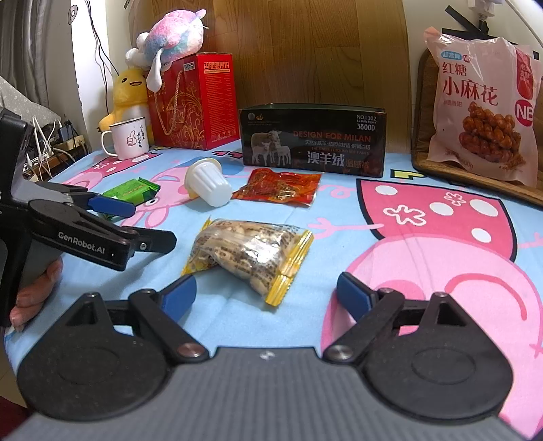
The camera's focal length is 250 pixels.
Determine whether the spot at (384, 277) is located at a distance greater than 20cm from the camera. nope
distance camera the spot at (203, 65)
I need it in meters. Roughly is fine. 0.40m
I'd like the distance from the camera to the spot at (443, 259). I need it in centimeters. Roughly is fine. 16cm
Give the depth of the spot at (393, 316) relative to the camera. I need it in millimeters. 71mm
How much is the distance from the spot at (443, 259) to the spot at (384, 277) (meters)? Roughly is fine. 0.06m
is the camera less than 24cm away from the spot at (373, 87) nope
